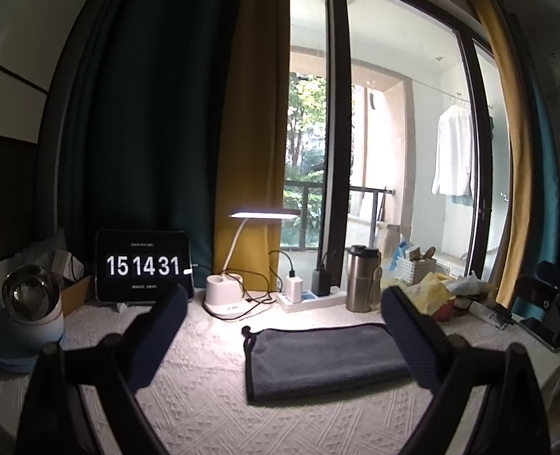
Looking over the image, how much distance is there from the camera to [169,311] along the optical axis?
0.092 metres

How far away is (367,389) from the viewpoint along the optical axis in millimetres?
309

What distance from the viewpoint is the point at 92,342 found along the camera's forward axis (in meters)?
0.322

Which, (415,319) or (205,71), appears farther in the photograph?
(205,71)

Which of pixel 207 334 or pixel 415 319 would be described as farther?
pixel 207 334

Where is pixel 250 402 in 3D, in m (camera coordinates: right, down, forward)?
(-0.041, 0.243, 0.283)

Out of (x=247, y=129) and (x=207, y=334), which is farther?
(x=247, y=129)

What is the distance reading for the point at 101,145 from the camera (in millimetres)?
508

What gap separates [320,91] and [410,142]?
1291mm

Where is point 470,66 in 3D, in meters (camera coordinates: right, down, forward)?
(1.013, -0.845, 0.817)

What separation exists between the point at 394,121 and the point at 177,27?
1762 millimetres

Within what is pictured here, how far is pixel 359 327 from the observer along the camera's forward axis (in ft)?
1.623

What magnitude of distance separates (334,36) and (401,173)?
138.2cm

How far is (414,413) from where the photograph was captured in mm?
239

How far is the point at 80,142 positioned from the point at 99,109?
103 millimetres

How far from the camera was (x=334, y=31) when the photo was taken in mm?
694

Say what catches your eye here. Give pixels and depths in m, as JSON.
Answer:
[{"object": "white textured tablecloth", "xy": [242, 424], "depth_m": 0.241}, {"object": "tablet clock", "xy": [143, 268], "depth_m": 0.531}, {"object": "grey towel", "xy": [324, 357], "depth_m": 0.389}, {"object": "lit desk lamp", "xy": [228, 282], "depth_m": 0.576}, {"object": "steel tumbler", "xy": [360, 278], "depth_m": 0.575}]

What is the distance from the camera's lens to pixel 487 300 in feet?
1.668
